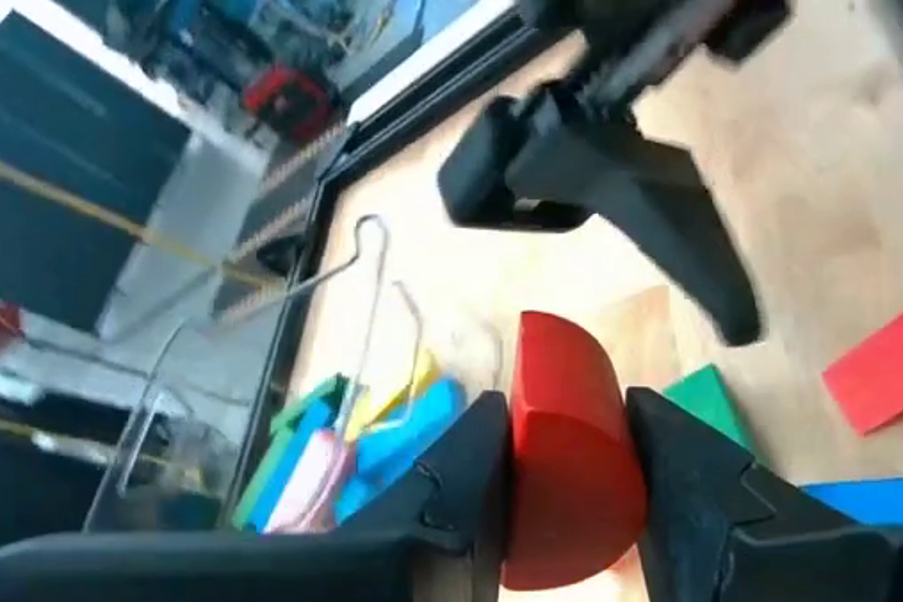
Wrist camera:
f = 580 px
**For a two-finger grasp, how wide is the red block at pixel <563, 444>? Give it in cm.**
1.8 centimeters

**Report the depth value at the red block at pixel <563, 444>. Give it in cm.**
8.4 centimeters

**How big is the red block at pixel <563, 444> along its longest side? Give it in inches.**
1.9 inches

